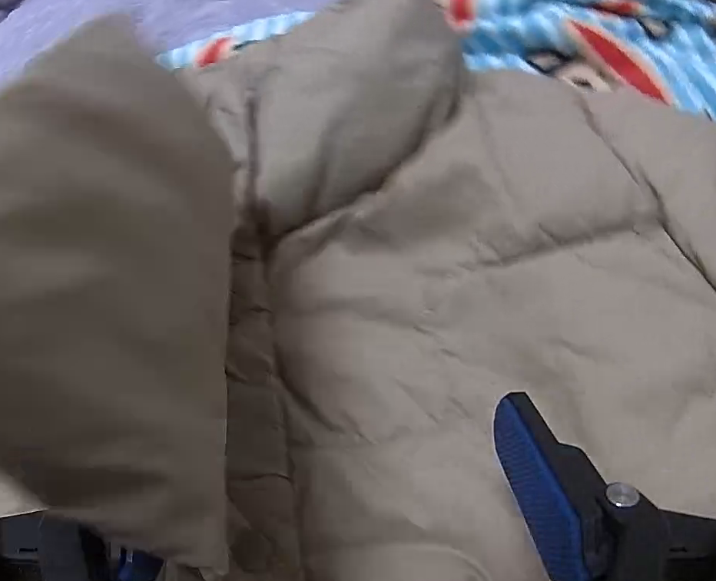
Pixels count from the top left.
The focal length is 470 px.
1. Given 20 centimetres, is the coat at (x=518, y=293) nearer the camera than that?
yep
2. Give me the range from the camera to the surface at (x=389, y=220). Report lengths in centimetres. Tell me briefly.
19.4 centimetres or so.
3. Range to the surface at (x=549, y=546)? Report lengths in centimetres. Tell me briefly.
It's 7.7 centimetres away.
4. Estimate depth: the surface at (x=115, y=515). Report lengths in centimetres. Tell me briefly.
About 6.6 centimetres.
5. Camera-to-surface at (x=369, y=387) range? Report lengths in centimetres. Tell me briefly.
It's 16.9 centimetres away.
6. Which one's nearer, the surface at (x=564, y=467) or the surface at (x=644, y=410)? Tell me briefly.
The surface at (x=564, y=467).
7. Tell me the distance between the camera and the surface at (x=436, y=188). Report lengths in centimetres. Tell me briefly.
It's 18.7 centimetres away.
